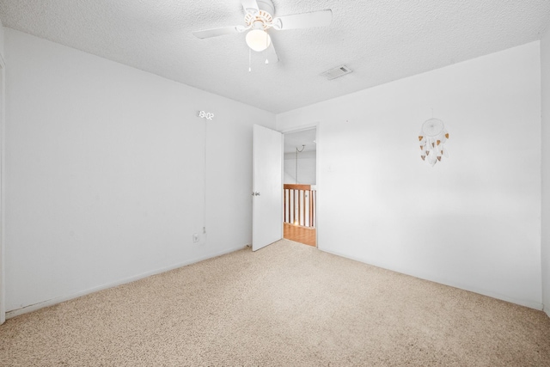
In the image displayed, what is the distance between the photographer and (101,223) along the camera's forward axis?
2.19 meters

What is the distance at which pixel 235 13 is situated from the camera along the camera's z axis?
5.19ft

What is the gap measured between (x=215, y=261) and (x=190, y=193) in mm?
1023

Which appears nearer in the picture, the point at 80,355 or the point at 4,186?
the point at 80,355

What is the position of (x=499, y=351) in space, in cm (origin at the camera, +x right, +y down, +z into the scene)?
(154, 115, 142)

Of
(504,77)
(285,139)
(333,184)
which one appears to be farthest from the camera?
(285,139)

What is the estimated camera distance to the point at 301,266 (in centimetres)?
280

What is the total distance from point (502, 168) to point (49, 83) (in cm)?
437

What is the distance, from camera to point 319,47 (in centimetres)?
199

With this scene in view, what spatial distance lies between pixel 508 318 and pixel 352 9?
9.20ft

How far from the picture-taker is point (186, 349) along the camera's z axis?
1.43 m

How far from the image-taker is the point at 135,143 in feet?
7.86

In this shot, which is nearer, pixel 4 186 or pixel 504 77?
pixel 4 186

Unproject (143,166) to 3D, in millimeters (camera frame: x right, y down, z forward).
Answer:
(-1563, -204, 2461)

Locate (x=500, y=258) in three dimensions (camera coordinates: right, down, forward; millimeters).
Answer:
(2209, 732, 2033)

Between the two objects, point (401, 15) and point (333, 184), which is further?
point (333, 184)

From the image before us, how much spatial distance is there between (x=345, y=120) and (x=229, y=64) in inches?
71.9

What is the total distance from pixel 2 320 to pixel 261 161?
3061 mm

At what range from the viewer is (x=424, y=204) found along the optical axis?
96.4 inches

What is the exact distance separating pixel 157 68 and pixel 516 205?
3971mm

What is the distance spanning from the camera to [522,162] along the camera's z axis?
1.94m

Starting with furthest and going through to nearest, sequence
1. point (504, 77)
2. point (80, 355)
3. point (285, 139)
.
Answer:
point (285, 139) → point (504, 77) → point (80, 355)

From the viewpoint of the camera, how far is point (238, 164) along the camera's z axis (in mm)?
3441
